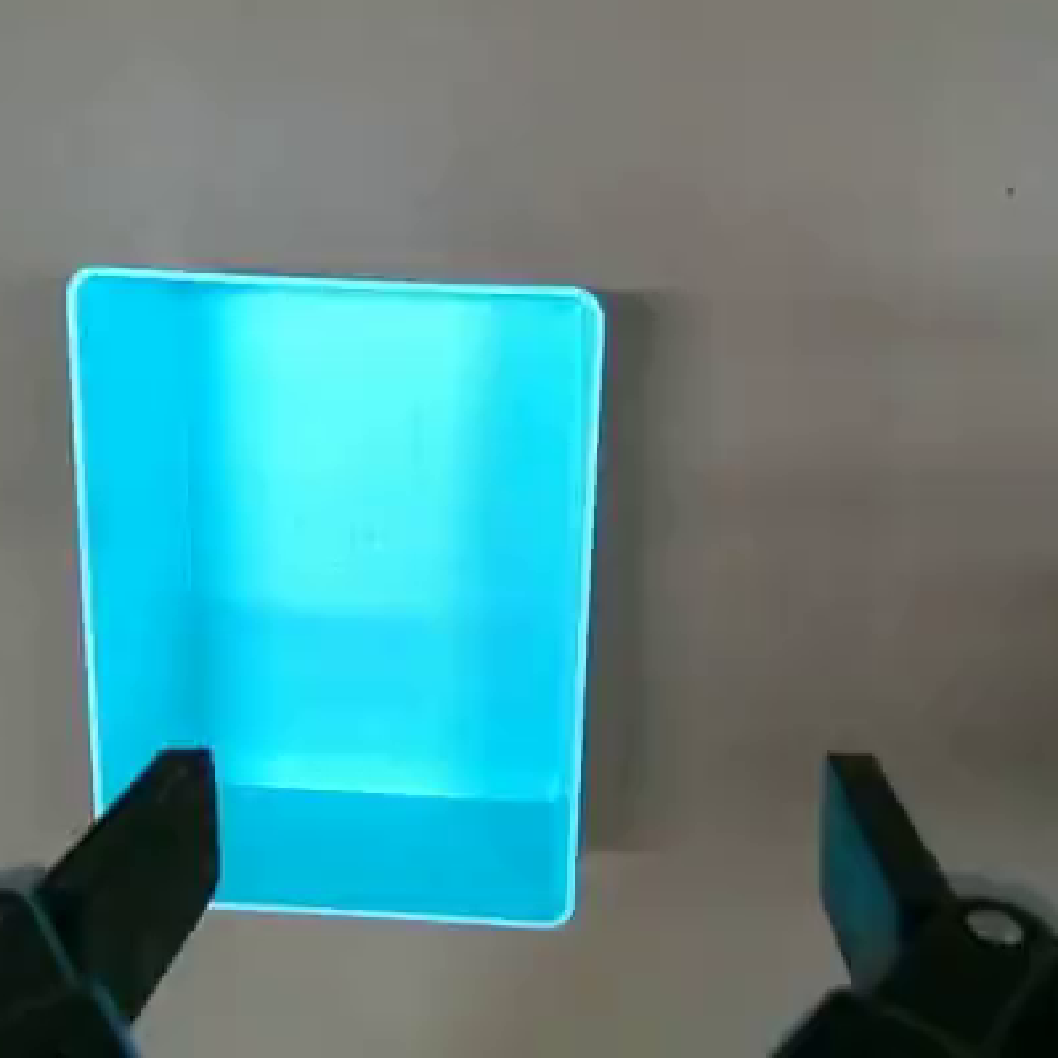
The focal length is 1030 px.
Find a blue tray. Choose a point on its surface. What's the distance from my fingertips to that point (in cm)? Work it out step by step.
Where the fingertips would meet: pixel (525, 770), depth ≈ 15.6 cm
Blue tray: pixel (335, 579), depth ≈ 58.6 cm
Ahead = object depth − fingertip depth = 58.6 − 15.6 = 43.0 cm
Right of the fingertips ≈ -13.1 cm
Down from the fingertips ≈ 3.1 cm
Straight-line distance = √(ahead² + right² + down²) = √(43.0² + (-13.1)² + 3.1²) = 45.1 cm
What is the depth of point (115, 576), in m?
0.506
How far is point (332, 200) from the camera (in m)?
0.545
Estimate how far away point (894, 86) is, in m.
0.527
